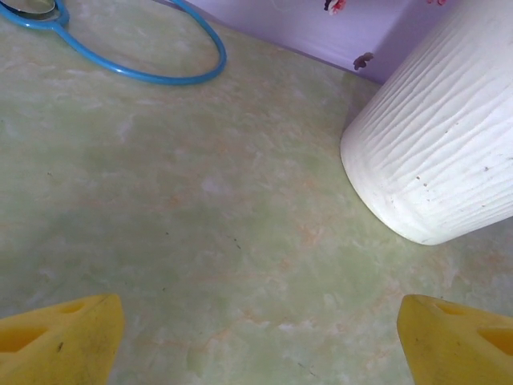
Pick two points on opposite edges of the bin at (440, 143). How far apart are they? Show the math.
Actual span ~ 24.8 cm
Edge pixels: (426, 38), (426, 244)
Span in pixels = 244 - 38 = 206 px
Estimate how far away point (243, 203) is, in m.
0.323
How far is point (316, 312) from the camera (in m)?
0.293
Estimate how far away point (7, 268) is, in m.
0.204
